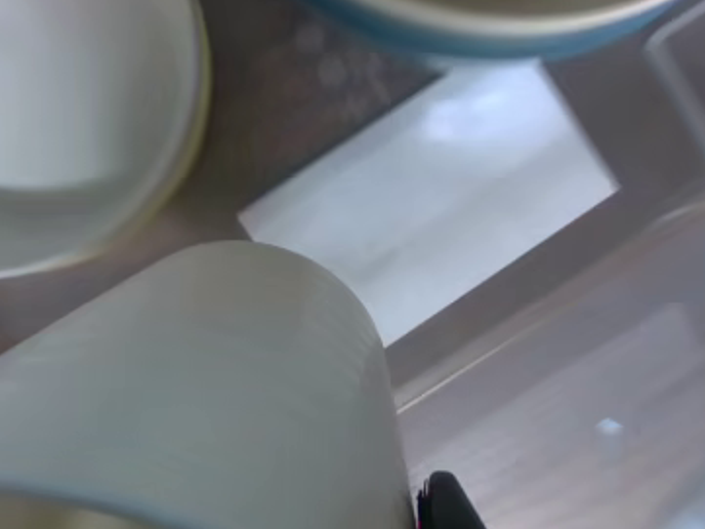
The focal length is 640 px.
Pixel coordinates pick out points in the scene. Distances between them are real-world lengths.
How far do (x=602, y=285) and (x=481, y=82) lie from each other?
0.09 metres

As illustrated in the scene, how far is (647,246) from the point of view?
0.24m

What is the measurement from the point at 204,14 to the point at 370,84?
0.217ft

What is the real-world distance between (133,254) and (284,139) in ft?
0.23

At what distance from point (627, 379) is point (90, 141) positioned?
0.706ft

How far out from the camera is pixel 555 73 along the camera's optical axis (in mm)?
237

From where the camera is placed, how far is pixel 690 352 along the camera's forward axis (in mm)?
242

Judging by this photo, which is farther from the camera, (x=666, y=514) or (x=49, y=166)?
(x=666, y=514)

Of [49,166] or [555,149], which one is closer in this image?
[49,166]

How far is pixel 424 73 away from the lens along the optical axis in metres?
0.24

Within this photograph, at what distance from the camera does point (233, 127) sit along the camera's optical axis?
240 mm

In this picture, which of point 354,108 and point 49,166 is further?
point 354,108

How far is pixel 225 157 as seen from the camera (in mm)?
241

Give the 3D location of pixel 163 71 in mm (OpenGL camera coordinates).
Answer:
(-63, 64, -217)

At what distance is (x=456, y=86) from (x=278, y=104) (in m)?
0.07

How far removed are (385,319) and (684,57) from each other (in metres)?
0.15

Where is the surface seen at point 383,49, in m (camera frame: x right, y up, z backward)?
(0.012, 0.080, -0.238)

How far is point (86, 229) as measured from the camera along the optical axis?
8.10 inches

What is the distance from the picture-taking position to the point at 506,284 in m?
0.24

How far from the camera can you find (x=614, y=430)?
0.24 metres

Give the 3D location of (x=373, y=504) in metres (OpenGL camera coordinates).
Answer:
(0.003, -0.031, -0.080)
